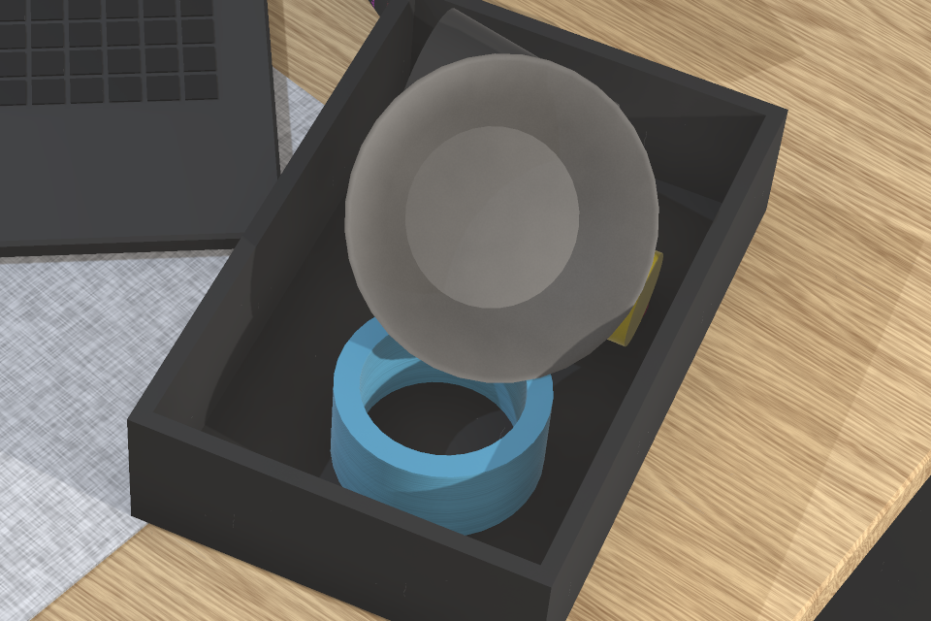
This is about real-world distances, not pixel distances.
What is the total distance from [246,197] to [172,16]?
0.126 metres

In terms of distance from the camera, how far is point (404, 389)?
4.697ft

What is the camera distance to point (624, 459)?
1353mm

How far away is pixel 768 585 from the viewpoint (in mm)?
1383

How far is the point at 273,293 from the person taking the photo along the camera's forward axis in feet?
4.738

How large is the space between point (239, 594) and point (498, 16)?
0.319 m

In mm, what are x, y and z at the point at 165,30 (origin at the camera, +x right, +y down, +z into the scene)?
(-153, -142, 1549)

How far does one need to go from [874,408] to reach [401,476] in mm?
245

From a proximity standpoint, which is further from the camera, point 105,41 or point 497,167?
point 105,41

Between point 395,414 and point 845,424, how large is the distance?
0.213 metres

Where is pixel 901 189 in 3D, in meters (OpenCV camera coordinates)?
(0.220, -0.061, 1.534)

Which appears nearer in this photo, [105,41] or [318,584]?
[318,584]

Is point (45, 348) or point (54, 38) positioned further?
point (54, 38)

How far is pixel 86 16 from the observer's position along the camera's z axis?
61.07 inches

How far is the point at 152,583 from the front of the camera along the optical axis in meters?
1.363

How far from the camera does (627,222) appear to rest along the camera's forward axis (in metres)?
1.394

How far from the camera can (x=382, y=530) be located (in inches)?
51.35
